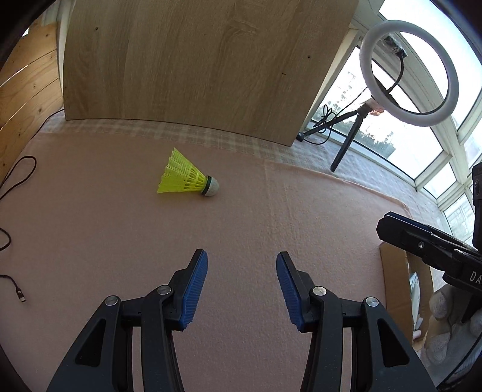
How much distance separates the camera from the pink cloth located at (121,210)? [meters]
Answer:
0.204 meters.
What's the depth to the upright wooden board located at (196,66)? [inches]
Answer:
9.9 inches.
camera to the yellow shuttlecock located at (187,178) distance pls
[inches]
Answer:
8.7 inches.
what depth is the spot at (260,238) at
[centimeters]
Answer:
24.8 centimeters.
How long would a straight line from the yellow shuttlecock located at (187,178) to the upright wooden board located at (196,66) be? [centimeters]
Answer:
21.3 centimeters.
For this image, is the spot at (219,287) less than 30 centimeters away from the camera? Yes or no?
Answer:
Yes.
